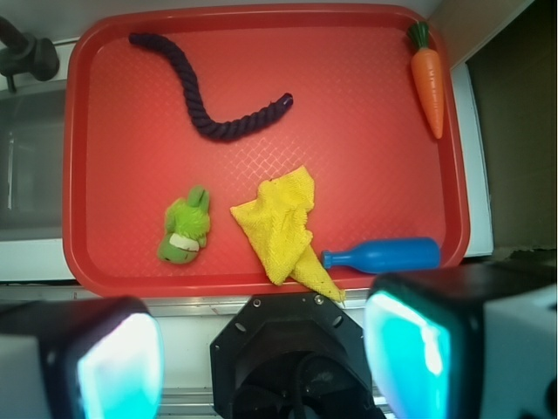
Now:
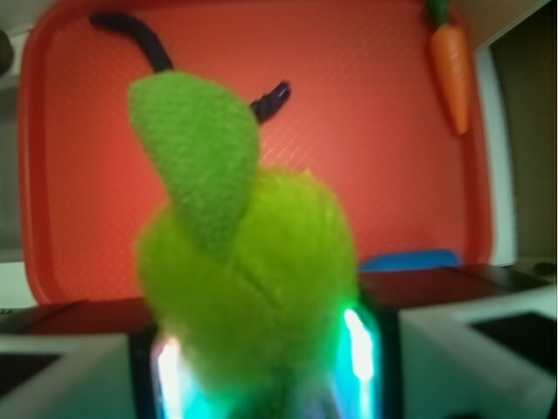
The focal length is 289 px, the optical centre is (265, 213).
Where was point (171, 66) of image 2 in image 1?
[195, 79]
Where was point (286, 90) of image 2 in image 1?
[289, 100]
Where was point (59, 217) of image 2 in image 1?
[95, 200]
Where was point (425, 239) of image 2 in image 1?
[407, 227]
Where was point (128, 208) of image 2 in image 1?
[154, 193]
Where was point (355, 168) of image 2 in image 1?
[346, 165]
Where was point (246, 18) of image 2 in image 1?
[258, 42]
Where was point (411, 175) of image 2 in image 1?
[395, 172]
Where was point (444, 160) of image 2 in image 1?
[424, 160]
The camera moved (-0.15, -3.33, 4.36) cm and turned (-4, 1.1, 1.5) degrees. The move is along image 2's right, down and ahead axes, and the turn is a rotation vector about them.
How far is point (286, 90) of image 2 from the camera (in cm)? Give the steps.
Same point in image 1: (289, 100)
Lens distortion: small
Without the rotation = (289, 100) rotated by (4, -1.1, -1.5) degrees = (281, 76)
Disparity in y = 76 - 90 = -14 px
Pixels from centre = 76 - 213 = -137 px
Depth = (focal length * move down - pixels from centre * move ahead) / disparity = (289 * (-3.33) - (-137) * 4.36) / (-14) = (-962.37 - (-597.32)) / (-14) = -365.05 / (-14) = 26.1 cm
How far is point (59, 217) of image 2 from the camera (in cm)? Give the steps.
Same point in image 1: (95, 200)
Lens distortion: too large to triangulate
Depth ≈ 24.4 cm
